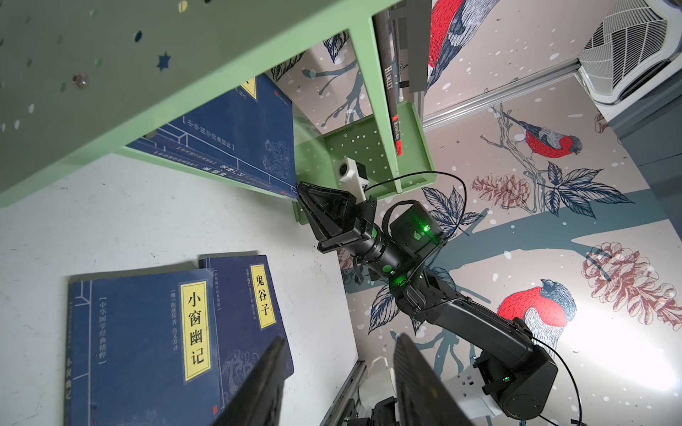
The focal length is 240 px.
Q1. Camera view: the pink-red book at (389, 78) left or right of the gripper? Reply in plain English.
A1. Measured against the claw, the pink-red book at (389, 78) lies right.

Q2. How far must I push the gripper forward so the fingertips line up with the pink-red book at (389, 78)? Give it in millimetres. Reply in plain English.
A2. For the fingertips to be even with the pink-red book at (389, 78), the arm must advance 102 mm.

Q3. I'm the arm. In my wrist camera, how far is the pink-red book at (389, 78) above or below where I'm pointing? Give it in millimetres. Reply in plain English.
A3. In the tool frame, the up-or-down offset from the tool line to the pink-red book at (389, 78) is 88 mm up.

